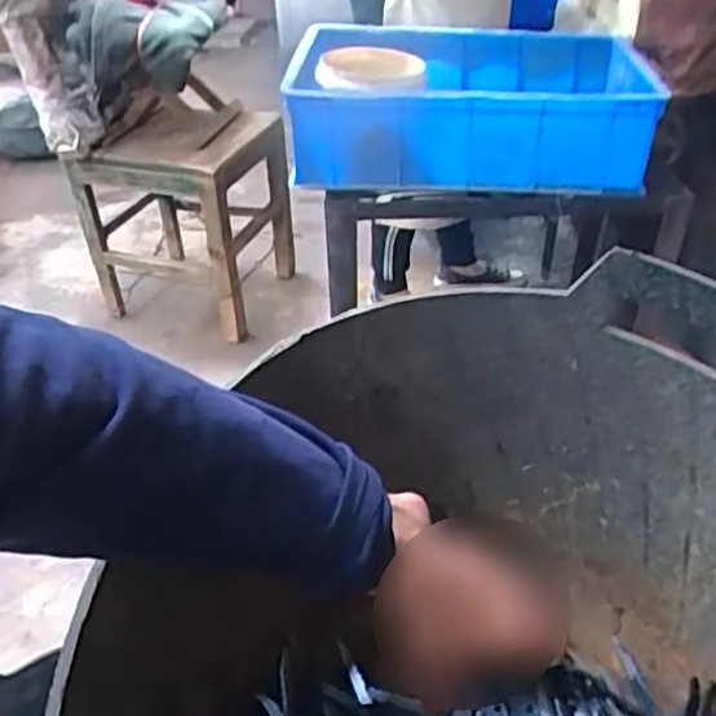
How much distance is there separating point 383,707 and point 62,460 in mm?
307

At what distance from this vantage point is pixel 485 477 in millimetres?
532

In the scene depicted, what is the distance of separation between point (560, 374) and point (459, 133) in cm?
69.6

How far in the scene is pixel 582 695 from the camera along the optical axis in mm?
474

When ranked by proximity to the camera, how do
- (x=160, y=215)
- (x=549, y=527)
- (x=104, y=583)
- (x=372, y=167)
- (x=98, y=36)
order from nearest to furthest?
(x=104, y=583), (x=549, y=527), (x=372, y=167), (x=98, y=36), (x=160, y=215)

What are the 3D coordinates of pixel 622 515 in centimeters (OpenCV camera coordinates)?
(17.4, 10.3, 50.4)

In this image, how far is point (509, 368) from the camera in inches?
19.04

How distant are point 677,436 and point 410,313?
176 millimetres

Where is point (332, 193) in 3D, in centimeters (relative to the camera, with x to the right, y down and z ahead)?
(-3.7, -24.0, 111.8)

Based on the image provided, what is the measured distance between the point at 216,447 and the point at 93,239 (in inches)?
73.51

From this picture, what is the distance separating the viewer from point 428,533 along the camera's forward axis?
1.383 feet

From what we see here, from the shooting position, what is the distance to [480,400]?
497 millimetres

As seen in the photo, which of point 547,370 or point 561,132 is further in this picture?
point 561,132

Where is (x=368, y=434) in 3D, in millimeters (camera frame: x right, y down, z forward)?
(7, 51, 505)

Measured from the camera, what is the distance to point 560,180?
112.5cm

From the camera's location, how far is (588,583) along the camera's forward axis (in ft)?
1.785

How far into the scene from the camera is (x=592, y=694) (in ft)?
1.547

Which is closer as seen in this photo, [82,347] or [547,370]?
[82,347]

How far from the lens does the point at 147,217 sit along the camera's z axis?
2.699 metres

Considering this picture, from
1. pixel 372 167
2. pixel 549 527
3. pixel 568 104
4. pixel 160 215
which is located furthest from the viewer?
pixel 160 215

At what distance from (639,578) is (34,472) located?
0.409 m

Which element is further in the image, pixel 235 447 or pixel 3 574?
pixel 3 574

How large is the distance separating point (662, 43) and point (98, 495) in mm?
1340
